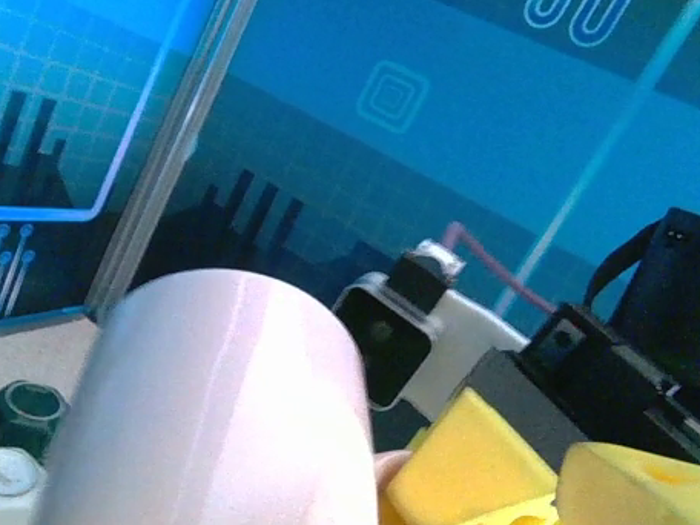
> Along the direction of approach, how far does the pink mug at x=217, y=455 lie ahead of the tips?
Looks like 11 mm.
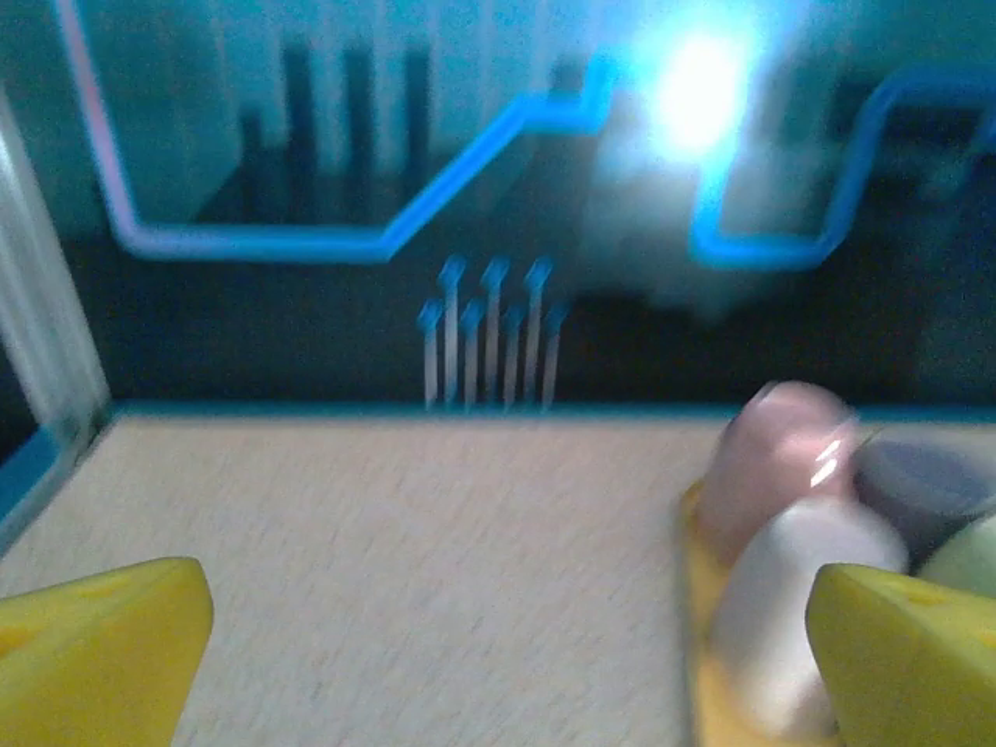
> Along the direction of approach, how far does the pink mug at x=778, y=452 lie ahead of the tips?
Looks like 227 mm.
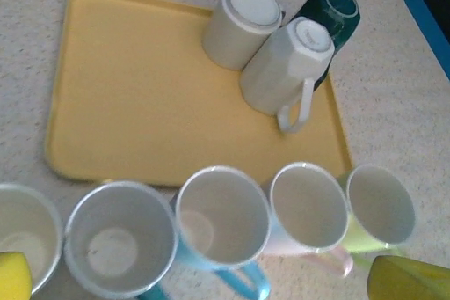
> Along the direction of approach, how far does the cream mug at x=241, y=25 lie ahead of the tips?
Looks like 359 mm.
